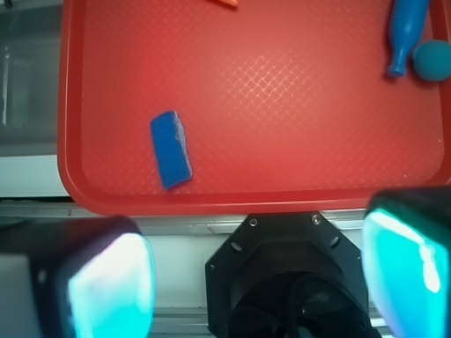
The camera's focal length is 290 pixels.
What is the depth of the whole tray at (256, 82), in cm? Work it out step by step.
Real size ≈ 33.1 cm
Edges: (59, 78), (388, 62)
Size in the image = √((388 − 59)² + (78 − 62)²) = 329 px
Depth = focal length × real size ÷ size in the image = 290 × 33.1 ÷ 329 = 29.2 cm
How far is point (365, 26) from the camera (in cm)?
30.1
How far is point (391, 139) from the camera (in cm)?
29.1
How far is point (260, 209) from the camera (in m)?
0.269
